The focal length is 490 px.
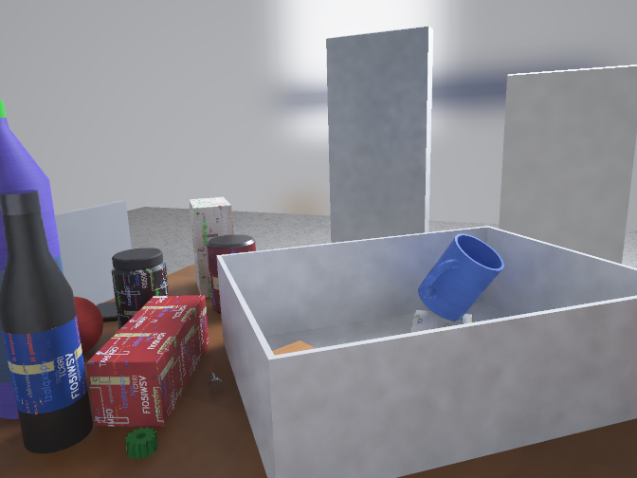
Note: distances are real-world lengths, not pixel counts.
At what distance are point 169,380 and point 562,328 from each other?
1.189 feet

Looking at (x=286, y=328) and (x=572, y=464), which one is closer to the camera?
(x=572, y=464)

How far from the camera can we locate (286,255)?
64.0 centimetres

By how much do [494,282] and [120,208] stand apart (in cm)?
77.5

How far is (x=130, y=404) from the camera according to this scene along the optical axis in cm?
45.9

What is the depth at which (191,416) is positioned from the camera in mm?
481

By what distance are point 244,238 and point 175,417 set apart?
323mm

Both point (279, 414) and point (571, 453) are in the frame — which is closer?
point (279, 414)

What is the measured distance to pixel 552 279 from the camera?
621 millimetres

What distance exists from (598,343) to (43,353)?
1.563 ft

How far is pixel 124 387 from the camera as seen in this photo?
1.494 feet

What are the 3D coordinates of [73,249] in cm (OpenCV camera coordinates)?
(-48.6, 2.2, 95.1)

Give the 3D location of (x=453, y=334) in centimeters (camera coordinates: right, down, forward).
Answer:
(10.3, 7.3, 38.3)

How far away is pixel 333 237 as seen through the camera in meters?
2.668

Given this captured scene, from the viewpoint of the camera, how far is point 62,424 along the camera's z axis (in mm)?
429

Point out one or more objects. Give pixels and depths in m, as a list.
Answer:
- mug (460, 277): 0.583 m
- jar (137, 280): 0.629 m
- gear (141, 443): 0.419 m
- bottle (41, 333): 0.406 m

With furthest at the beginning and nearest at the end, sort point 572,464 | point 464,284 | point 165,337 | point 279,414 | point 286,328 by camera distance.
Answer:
point 286,328, point 464,284, point 165,337, point 572,464, point 279,414

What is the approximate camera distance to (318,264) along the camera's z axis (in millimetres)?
657
